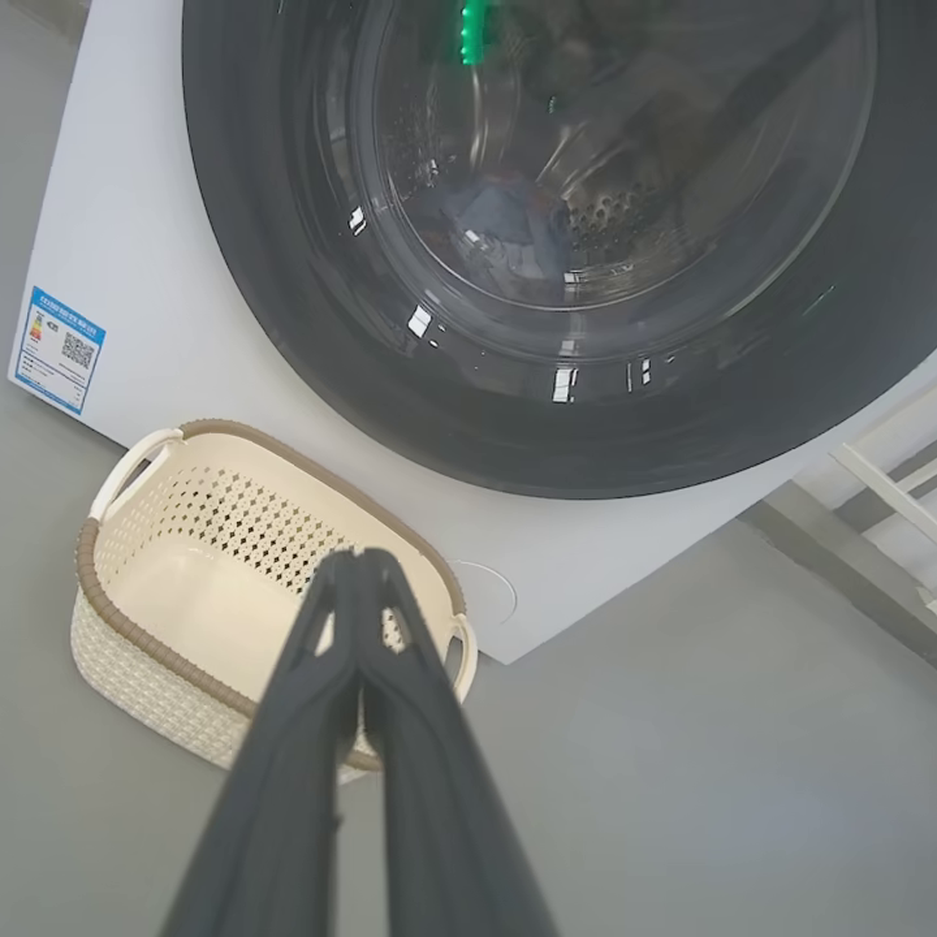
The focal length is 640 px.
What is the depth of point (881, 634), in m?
1.396
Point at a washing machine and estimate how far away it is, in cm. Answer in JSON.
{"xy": [357, 212], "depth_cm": 41.9}
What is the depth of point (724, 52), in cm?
36.2
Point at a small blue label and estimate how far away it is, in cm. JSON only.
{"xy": [61, 340], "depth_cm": 52.6}
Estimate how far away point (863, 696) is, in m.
1.143
